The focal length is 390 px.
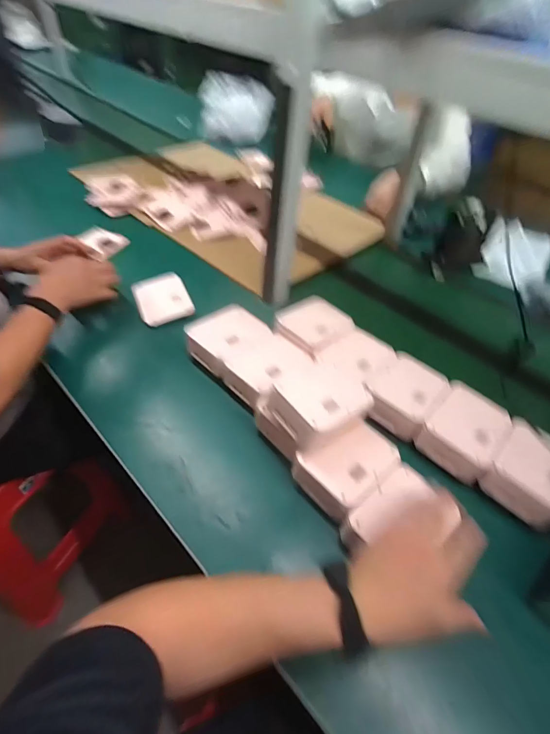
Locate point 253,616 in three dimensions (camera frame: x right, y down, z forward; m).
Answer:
(-0.018, 0.213, 0.329)

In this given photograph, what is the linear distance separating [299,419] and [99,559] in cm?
95.6

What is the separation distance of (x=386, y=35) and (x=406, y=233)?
2.040 feet

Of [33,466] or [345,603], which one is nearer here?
[345,603]

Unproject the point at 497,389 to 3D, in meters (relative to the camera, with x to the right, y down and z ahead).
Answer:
(0.414, 0.041, 0.717)

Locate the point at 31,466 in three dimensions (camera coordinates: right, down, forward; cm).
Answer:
(-57.9, 23.6, 91.5)

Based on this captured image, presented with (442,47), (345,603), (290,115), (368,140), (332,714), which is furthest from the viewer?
(368,140)

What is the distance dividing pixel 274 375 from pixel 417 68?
0.445 m

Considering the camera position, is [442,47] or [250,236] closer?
[442,47]

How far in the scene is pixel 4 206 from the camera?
1.206 meters

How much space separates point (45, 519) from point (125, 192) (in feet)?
3.201

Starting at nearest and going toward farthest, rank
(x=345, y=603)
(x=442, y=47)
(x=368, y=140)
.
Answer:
(x=345, y=603) < (x=442, y=47) < (x=368, y=140)

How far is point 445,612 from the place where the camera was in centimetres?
35.9

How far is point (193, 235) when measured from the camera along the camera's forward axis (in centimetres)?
96.6

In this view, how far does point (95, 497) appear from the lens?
1.064m

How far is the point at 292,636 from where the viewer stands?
33.0 centimetres

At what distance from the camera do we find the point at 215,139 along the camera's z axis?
148.6 cm

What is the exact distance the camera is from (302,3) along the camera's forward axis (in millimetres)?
478

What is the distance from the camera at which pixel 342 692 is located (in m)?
0.403

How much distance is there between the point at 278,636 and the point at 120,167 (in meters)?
1.348

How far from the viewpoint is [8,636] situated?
37.12 inches

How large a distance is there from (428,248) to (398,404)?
59.7 centimetres

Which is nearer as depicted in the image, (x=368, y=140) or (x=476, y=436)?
(x=476, y=436)
